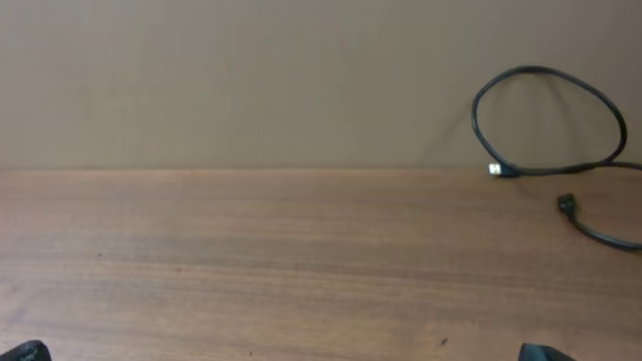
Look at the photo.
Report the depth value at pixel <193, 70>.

About 62.9 centimeters from the camera.

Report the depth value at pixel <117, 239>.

About 52.2 centimeters from the camera.

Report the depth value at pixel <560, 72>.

About 55.0 centimeters from the camera.

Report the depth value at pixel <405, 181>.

About 59.0 centimeters from the camera.

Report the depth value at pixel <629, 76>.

About 54.0 centimeters from the camera.

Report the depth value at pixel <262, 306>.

About 39.9 centimeters from the camera.

